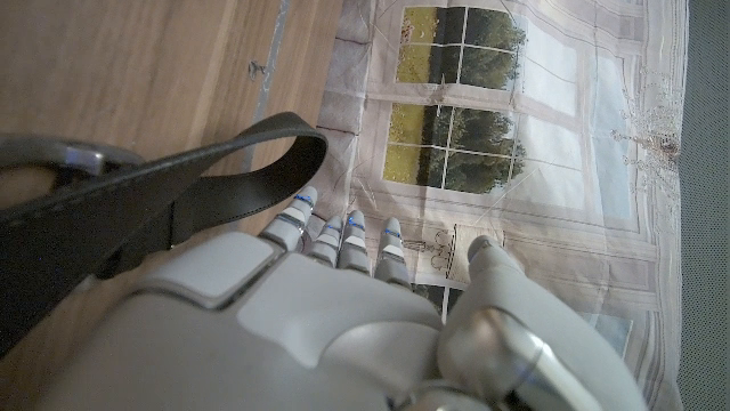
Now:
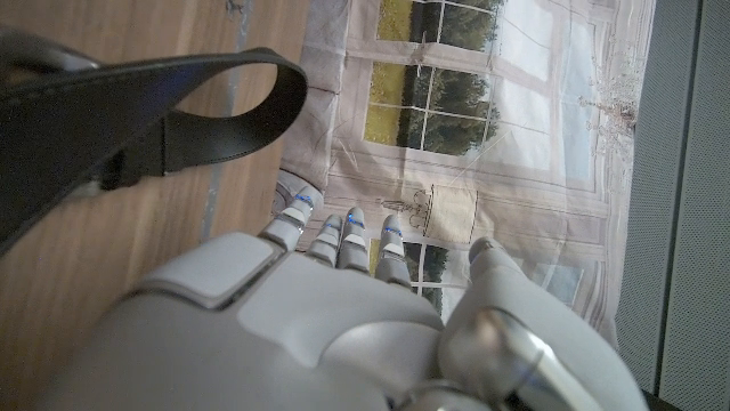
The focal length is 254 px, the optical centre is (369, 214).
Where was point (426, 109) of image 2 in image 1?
[446, 147]
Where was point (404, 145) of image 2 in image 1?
[424, 184]
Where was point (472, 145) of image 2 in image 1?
[497, 183]
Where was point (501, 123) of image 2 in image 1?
[527, 161]
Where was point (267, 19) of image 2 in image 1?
[290, 73]
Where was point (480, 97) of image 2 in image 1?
[504, 135]
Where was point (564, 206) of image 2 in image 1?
[603, 247]
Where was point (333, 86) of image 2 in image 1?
[353, 127]
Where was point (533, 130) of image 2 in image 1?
[563, 167]
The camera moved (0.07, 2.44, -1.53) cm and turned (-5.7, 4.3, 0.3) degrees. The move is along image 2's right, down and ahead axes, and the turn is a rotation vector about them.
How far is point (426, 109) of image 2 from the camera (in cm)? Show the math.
Same point in image 1: (446, 147)
Lens distortion: small, but non-square pixels can throw off triangulation
Depth by eye ~ 52.5 cm
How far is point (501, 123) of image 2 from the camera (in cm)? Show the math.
Same point in image 1: (527, 161)
Lens distortion: small, but non-square pixels can throw off triangulation
Depth by eye ~ 52.9 cm
